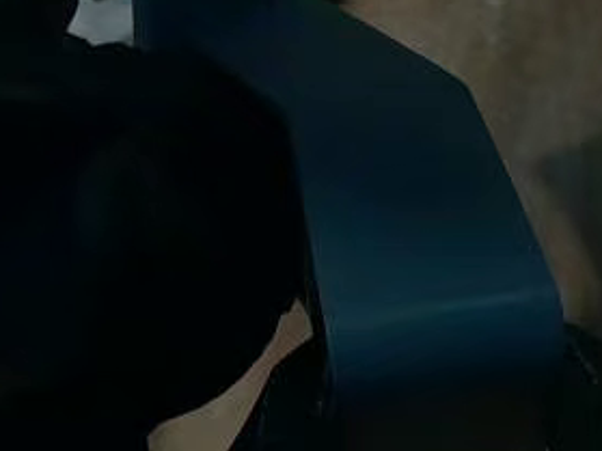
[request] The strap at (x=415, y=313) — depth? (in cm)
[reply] 8.9 centimetres.
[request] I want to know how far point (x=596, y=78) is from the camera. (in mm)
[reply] 184 millimetres.
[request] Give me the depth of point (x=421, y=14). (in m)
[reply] 0.241 metres.
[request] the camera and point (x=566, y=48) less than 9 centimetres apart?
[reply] No.
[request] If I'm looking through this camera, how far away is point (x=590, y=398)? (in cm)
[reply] 8.2 centimetres.
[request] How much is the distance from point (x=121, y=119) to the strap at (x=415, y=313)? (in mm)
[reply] 40 millimetres.
